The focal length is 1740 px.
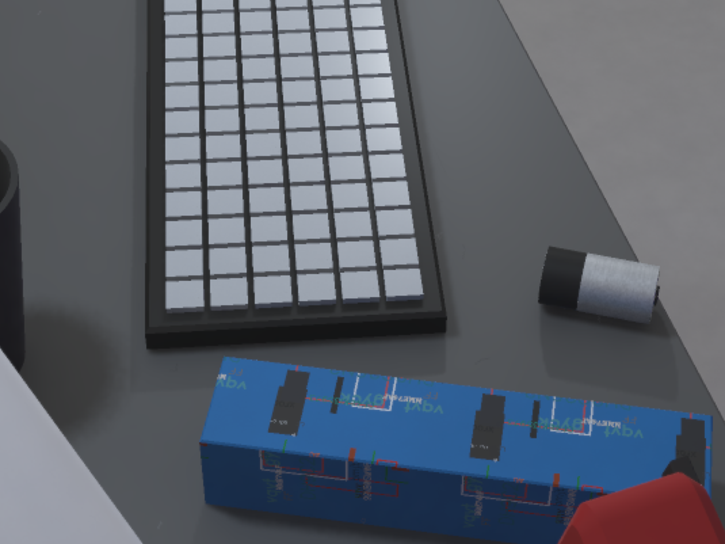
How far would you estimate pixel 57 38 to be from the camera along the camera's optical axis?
2.968 feet

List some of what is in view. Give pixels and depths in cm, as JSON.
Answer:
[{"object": "battery", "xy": [599, 285], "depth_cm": 75.2}, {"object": "box", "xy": [430, 451], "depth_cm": 66.4}, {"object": "keyboard", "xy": [282, 148], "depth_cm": 82.5}]

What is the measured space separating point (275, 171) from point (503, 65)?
15.2 centimetres

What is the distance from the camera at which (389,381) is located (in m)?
0.689

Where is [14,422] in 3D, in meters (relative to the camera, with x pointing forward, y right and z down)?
(0.423, -0.084, 0.036)

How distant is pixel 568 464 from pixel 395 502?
0.228 ft

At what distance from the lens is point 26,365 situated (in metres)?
0.747

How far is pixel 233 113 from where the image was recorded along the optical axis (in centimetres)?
83.8

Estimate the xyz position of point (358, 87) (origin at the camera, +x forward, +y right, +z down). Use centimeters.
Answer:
(85.8, -0.2, -9.1)

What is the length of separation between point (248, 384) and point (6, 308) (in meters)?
0.105

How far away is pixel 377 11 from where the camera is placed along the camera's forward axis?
0.896 metres

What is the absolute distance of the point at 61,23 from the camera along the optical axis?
91.4cm

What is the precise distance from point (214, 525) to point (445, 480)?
0.316ft

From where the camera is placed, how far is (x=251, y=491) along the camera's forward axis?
2.248ft

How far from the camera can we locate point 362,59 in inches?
34.19
